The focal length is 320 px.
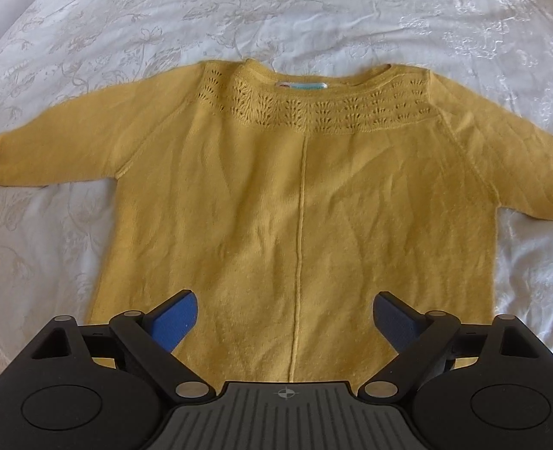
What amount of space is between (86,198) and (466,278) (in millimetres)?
393

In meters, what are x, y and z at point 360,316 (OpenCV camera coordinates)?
(0.068, 0.075, 0.247)

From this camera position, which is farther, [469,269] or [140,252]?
[140,252]

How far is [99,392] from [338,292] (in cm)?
22.1

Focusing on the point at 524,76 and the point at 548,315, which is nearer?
the point at 548,315

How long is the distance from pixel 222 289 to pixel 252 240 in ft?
0.163

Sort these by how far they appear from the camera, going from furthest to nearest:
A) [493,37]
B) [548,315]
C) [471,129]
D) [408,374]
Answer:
[493,37] > [471,129] > [548,315] > [408,374]

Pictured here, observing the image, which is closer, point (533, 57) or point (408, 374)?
point (408, 374)

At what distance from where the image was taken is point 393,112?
0.310 metres

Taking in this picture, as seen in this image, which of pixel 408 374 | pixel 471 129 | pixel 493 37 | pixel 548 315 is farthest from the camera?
pixel 493 37

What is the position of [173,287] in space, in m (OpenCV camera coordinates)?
(-0.092, 0.055, 0.271)

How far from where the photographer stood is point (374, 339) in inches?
9.32

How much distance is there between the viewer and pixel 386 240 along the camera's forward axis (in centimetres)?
26.6

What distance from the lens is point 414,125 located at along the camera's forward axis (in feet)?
0.995

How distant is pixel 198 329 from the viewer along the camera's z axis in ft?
0.847

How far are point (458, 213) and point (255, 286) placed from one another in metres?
0.198

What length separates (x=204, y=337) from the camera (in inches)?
10.04

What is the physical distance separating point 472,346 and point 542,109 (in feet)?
1.359

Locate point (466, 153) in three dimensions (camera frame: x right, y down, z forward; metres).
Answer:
(0.199, -0.075, 0.288)

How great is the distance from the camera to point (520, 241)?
0.831ft

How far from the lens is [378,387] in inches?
2.41

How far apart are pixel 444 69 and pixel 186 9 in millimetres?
389

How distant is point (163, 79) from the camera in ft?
1.169
